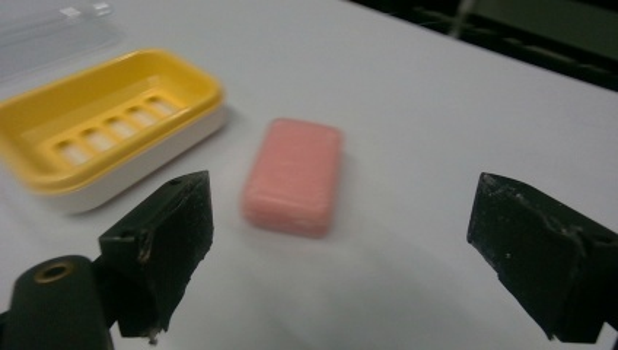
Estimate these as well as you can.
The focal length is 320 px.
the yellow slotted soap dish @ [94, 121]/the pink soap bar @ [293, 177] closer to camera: The pink soap bar.
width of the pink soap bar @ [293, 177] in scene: 5.2 cm.
